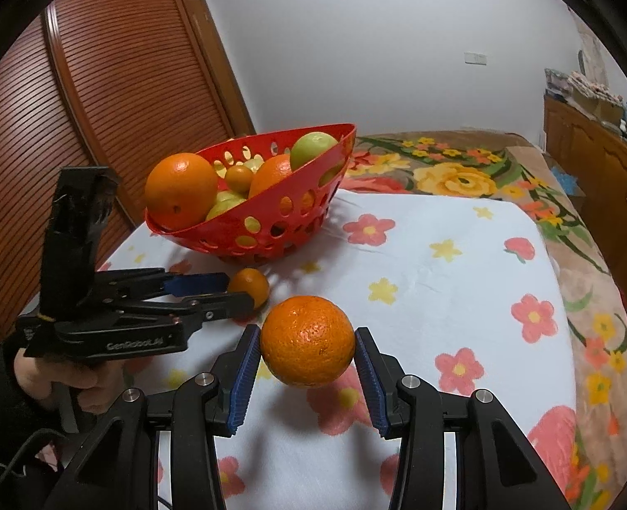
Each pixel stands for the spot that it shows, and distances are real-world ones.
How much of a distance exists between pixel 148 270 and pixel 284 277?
0.424 ft

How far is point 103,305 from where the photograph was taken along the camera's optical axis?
0.115 meters

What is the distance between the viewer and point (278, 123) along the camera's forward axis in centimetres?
209.6

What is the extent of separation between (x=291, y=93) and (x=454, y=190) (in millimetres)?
1717

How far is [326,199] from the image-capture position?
21.8 centimetres

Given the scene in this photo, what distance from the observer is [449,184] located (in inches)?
30.30

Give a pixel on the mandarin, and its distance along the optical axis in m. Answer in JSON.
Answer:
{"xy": [253, 282], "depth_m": 0.204}

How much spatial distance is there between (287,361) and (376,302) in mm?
112

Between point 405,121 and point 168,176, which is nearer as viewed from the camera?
point 168,176

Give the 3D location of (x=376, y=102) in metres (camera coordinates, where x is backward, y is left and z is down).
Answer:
(-1.696, -0.499, -1.195)

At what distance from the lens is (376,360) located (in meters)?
0.090

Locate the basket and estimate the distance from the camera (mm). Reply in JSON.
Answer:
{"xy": [271, 239], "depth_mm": 211}

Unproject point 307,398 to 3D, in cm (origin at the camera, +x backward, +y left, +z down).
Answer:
(-14.9, 0.3, 9.4)

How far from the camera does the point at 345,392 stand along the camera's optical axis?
5.77 inches

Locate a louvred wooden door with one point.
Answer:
(105, 114)

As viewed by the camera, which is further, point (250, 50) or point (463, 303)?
point (250, 50)

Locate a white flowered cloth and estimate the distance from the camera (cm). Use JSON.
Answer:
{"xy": [437, 280], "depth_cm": 19.2}

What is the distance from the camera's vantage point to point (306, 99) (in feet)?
6.079

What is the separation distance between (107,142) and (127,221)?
31.8cm

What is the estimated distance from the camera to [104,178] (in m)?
0.103
